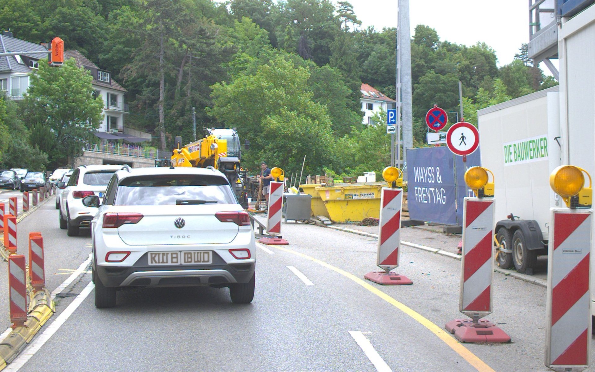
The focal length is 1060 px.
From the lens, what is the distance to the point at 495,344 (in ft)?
30.2

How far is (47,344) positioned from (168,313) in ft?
6.98

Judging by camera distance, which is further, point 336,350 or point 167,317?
point 167,317

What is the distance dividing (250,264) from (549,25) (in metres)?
4.11

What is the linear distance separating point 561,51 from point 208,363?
209 inches

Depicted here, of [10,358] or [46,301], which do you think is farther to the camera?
[46,301]

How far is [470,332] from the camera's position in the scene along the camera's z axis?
9478 mm

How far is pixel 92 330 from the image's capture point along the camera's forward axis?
10.2 metres

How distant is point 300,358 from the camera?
8729mm

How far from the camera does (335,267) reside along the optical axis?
1650 centimetres

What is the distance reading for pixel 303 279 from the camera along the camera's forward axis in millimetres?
14715

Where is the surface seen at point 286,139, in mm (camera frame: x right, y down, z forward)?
(-616, -2881, 71402)

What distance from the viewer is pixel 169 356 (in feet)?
28.8

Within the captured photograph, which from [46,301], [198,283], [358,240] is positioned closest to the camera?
[198,283]

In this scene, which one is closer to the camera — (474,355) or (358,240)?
(474,355)

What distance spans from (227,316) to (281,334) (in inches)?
59.3

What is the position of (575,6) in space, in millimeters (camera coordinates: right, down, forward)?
(2679, -1664, 10151)

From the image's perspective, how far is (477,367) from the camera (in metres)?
8.32

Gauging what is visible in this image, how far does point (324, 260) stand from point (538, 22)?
7.27 m

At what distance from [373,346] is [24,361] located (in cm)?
295

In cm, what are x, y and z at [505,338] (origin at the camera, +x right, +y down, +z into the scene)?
(185, 137, 931)

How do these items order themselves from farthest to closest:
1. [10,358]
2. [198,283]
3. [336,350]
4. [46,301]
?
1. [46,301]
2. [198,283]
3. [336,350]
4. [10,358]

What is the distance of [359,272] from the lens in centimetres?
1573
